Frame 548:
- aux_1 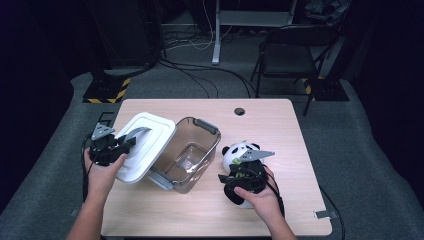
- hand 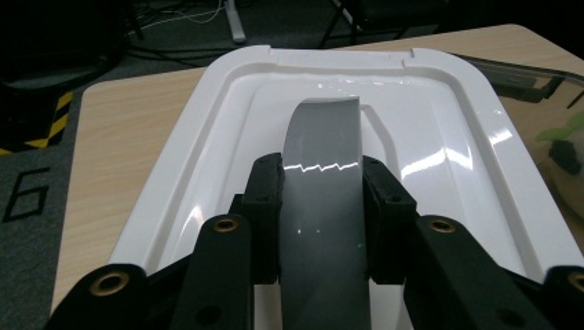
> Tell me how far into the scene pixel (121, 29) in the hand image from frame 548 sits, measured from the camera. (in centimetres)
153.8 cm or so.
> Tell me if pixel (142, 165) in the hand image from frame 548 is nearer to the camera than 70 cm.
yes
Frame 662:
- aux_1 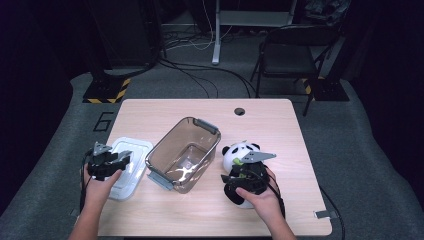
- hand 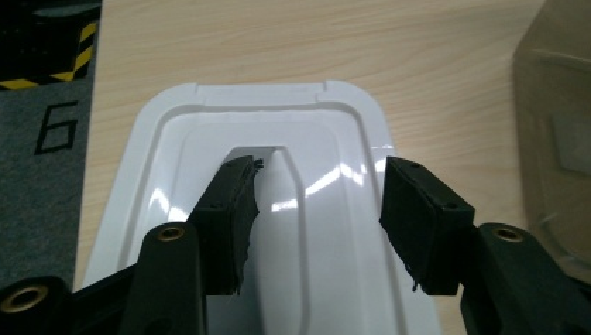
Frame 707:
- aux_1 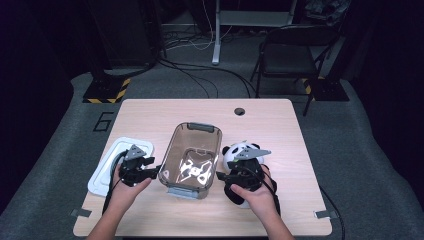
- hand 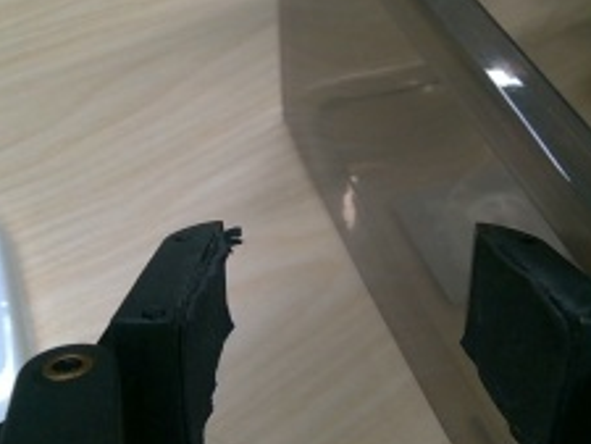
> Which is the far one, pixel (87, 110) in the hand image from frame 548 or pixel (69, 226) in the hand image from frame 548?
My answer is pixel (87, 110) in the hand image from frame 548.
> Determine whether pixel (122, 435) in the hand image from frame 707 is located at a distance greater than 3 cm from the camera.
yes
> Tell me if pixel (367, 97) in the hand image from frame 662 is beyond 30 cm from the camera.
no
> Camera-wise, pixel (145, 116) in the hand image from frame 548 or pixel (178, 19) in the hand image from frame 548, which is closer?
I'd say pixel (145, 116) in the hand image from frame 548.
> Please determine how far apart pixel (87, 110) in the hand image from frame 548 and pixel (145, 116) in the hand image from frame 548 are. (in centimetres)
Looks like 7.6 cm.
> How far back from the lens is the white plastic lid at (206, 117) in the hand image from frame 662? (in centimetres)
I'd estimate 21.7 cm.
